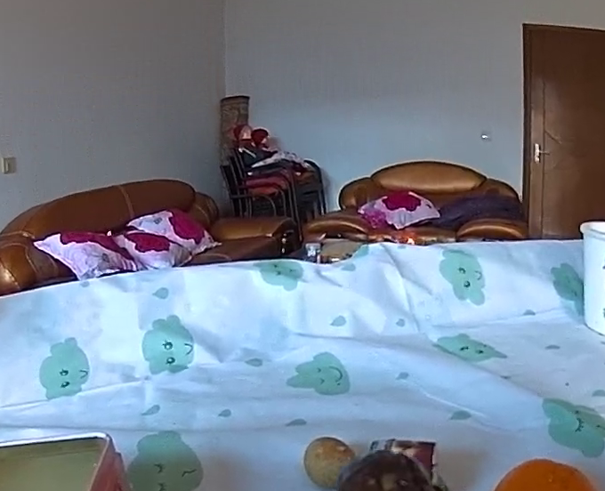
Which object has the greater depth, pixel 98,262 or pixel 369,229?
Pixel 369,229 is more distant.
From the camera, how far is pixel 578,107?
4.01 m from the camera.
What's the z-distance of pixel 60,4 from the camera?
It's 2.99 m away.
